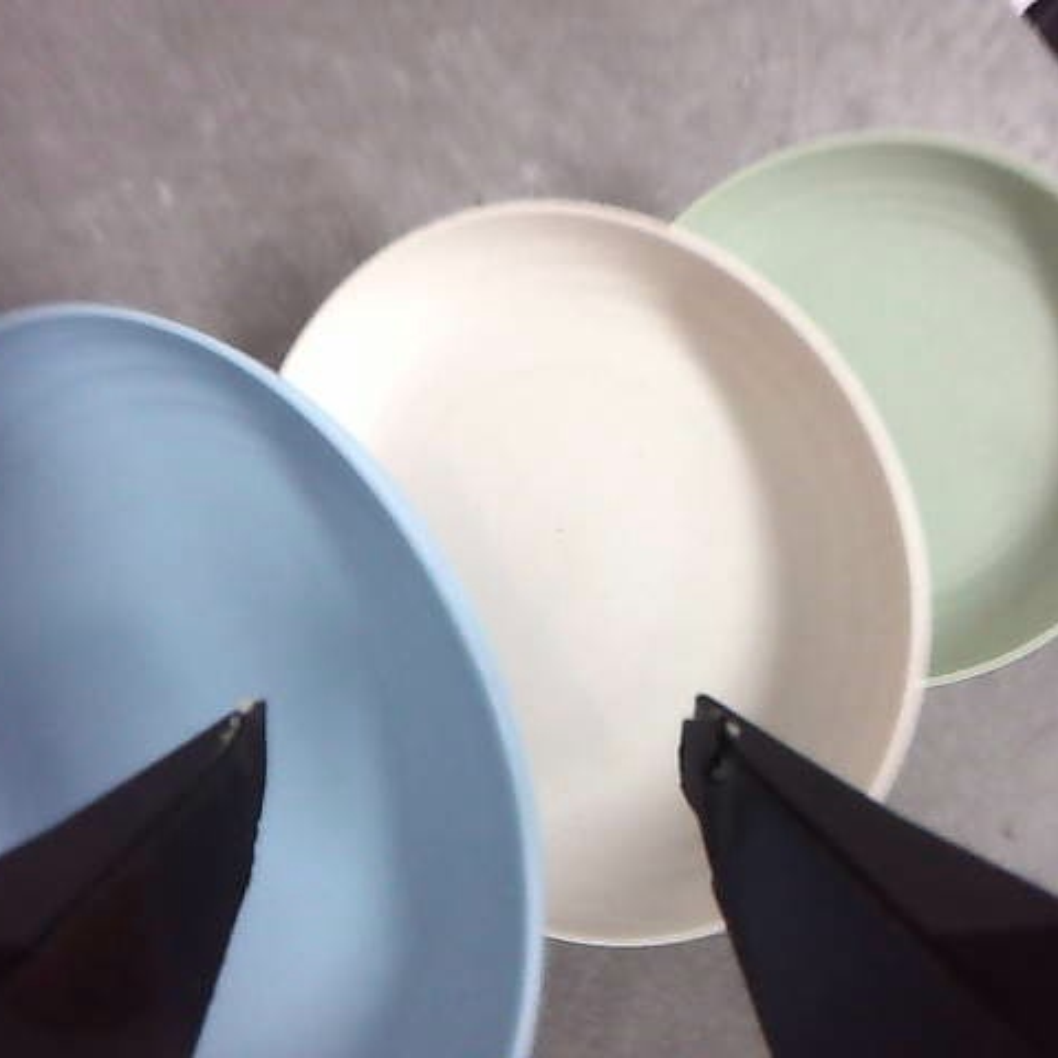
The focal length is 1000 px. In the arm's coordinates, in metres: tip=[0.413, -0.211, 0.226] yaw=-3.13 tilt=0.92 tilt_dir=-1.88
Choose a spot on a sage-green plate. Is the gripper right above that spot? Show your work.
Sage-green plate: pixel (984, 303)
Where the gripper would land: (299, 868)
Gap right in the image ≈ 0.223 m
Gap up in the image ≈ 0.203 m
Image right, in the arm's axes = (cos(yaw), sin(yaw)) = (cos(-3.13), sin(-3.13)) = (-1.000, -0.012)
Image up, in the arm's axes = (-sin(yaw), cos(yaw)) = (0.012, -1.000)
Move = gap right × image right + gap up × image up = 0.223 × (-1.000, -0.012) + 0.203 × (0.012, -1.000) = (-0.221, -0.206) m
Goal = tip + move = (0.413, -0.211) + (-0.221, -0.206) = (0.192, -0.417) m
Distance to move = √((-0.221)² + (-0.206)²) = 0.302 m
Lined up (within 0.02 m)? 0.302 ≥ 0.02, so no
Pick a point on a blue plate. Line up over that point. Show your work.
Blue plate: pixel (113, 538)
Where the gripper would land: (299, 868)
Gap right in the image ≈ -0.050 m
Gap up in the image ≈ 0.070 m
Image right, in the arm's axes = (cos(yaw), sin(yaw)) = (cos(-3.13), sin(-3.13)) = (-1.000, -0.012)
Image up, in the arm's axes = (-sin(yaw), cos(yaw)) = (0.012, -1.000)
Move = gap right × image right + gap up × image up = -0.050 × (-1.000, -0.012) + 0.070 × (0.012, -1.000) = (0.051, -0.069) m
Goal = tip + move = (0.413, -0.211) + (0.051, -0.069) = (0.464, -0.280) m
Distance to move = √(0.051² + (-0.069)²) = 0.086 m
Already lined up (within 0.02 m)? 0.086 ≥ 0.02, so no
